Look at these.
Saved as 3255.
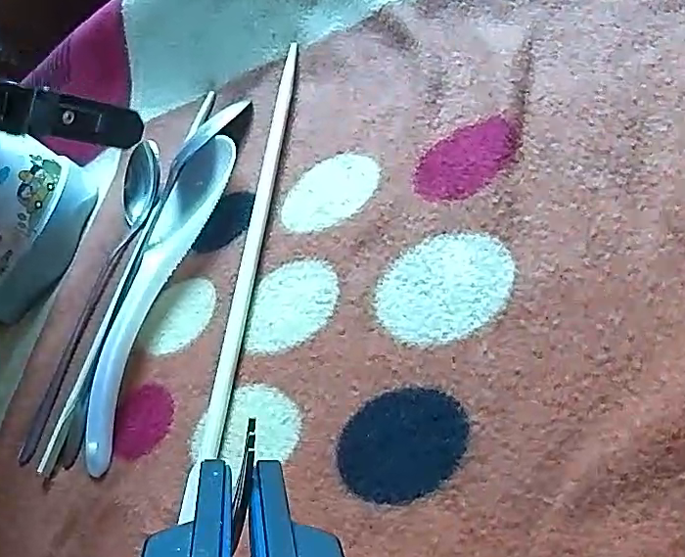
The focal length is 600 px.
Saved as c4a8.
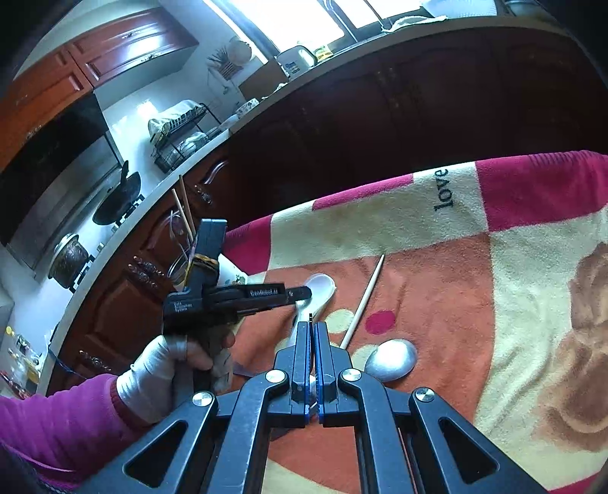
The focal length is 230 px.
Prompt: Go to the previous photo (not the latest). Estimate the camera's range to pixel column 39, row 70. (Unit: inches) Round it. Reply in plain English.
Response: The range from the camera to pixel column 39, row 70 is 16 inches.

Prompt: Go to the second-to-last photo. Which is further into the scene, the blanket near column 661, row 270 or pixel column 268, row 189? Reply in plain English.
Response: From the camera's viewpoint, the farther of the blanket near column 661, row 270 and pixel column 268, row 189 is pixel column 268, row 189.

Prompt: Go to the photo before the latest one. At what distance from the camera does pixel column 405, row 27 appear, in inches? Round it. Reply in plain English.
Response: The z-distance from the camera to pixel column 405, row 27 is 8 inches.

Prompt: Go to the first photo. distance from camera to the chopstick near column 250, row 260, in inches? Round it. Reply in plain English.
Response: The picture puts the chopstick near column 250, row 260 at a depth of 8 inches.

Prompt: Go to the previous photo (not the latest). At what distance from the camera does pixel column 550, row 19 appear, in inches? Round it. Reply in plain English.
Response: Seen from the camera, pixel column 550, row 19 lies at a depth of 7 inches.

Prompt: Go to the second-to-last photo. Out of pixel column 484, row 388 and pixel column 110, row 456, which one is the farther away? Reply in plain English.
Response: Comparing pixel column 110, row 456 and pixel column 484, row 388, the more distant object is pixel column 110, row 456.

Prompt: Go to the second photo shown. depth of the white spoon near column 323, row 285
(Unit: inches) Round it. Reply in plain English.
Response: Measured from the camera, the white spoon near column 323, row 285 is 12 inches away.

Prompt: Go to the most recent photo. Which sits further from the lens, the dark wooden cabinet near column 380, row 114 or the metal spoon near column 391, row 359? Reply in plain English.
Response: In terms of distance to the camera, between the metal spoon near column 391, row 359 and the dark wooden cabinet near column 380, row 114 the larger belongs to the dark wooden cabinet.

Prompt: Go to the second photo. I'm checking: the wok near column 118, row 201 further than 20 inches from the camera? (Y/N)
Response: Y

